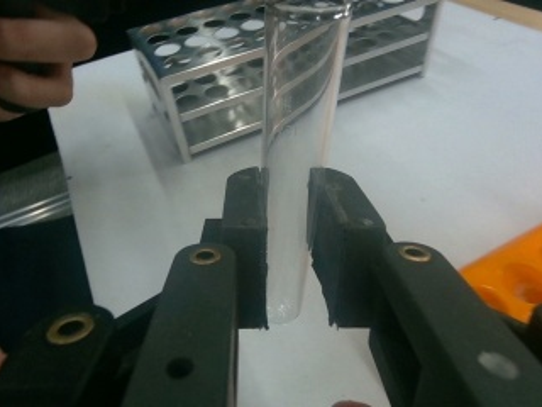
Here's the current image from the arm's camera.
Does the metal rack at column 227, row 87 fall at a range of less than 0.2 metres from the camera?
No.
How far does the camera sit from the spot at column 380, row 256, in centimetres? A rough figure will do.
Roughly 8 centimetres.
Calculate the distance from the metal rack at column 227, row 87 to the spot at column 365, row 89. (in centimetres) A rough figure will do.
Roughly 13 centimetres.
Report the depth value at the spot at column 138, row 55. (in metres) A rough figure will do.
Roughly 0.29 metres.
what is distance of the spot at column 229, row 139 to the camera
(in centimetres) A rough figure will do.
Roughly 30 centimetres.
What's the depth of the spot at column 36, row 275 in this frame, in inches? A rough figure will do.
Roughly 11 inches.
